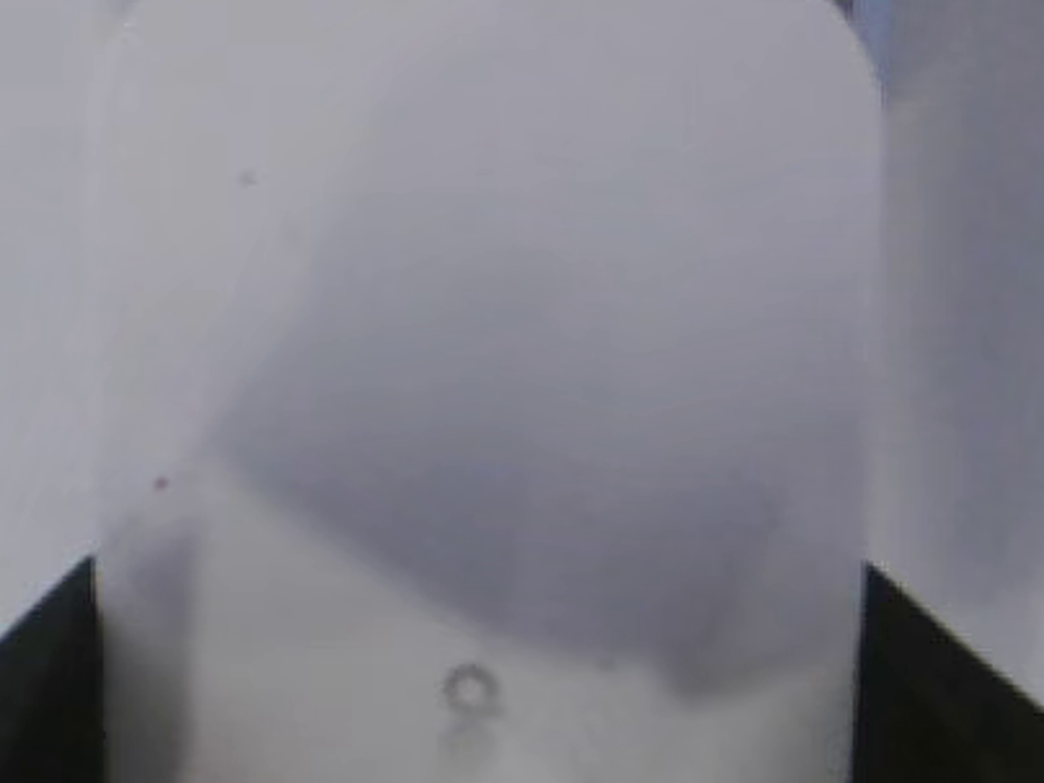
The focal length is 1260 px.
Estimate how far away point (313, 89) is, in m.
0.093
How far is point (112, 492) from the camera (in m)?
0.098
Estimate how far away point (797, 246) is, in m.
0.095
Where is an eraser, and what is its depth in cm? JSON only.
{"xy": [476, 316], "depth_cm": 9.5}
